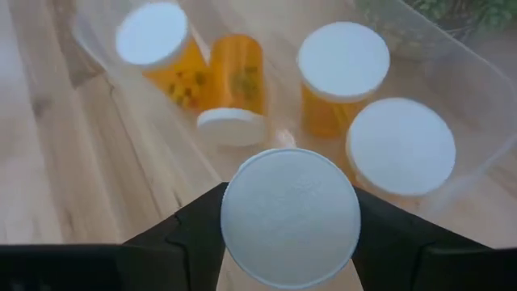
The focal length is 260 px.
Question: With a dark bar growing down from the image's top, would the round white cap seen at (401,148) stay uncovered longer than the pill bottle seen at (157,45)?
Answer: yes

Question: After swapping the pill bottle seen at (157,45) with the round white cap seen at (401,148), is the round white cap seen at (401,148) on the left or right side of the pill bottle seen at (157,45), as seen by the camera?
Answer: left

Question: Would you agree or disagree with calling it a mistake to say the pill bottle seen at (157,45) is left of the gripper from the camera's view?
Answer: disagree

